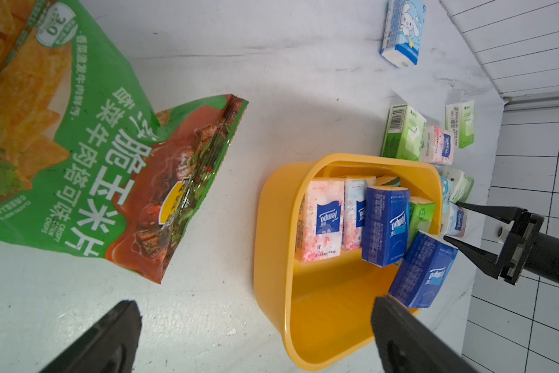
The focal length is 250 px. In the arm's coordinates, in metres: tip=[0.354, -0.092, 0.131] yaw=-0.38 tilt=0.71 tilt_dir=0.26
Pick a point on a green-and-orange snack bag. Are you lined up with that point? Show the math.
Green-and-orange snack bag: pixel (55, 138)
Where the gripper would land if it went straight down: (175, 240)
Gap right in the image ≈ -0.061 m
Gap up in the image ≈ 0.063 m
Image right, in the arm's axes = (cos(yaw), sin(yaw)) = (cos(-0.38), sin(-0.38)) = (0.929, -0.371)
Image up, in the arm's axes = (-sin(yaw), cos(yaw)) = (0.371, 0.929)
Move = gap right · image right + gap up · image up = -0.061 · (0.929, -0.371) + 0.063 · (0.371, 0.929) = (-0.033, 0.081) m
New position = tip + move = (0.354, -0.092) + (-0.033, 0.081) = (0.321, -0.011) m
Length of the move = √((-0.033)² + 0.081²) = 0.087 m
Lined up (within 0.02 m)? 0.087 ≥ 0.02, so no
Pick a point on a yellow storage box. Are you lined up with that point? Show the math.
Yellow storage box: pixel (269, 215)
Where the gripper would land if it went straight down: (175, 240)
Gap right in the image ≈ 0.074 m
Gap up in the image ≈ 0.008 m
Image right, in the arm's axes = (cos(yaw), sin(yaw)) = (cos(-0.38), sin(-0.38)) = (0.929, -0.371)
Image up, in the arm's axes = (-sin(yaw), cos(yaw)) = (0.371, 0.929)
Move = gap right · image right + gap up · image up = 0.074 · (0.929, -0.371) + 0.008 · (0.371, 0.929) = (0.072, -0.020) m
New position = tip + move = (0.354, -0.092) + (0.072, -0.020) = (0.426, -0.112) m
Length of the move = √(0.072² + (-0.020)²) = 0.075 m
Lined up (within 0.02 m)? 0.075 ≥ 0.02, so no
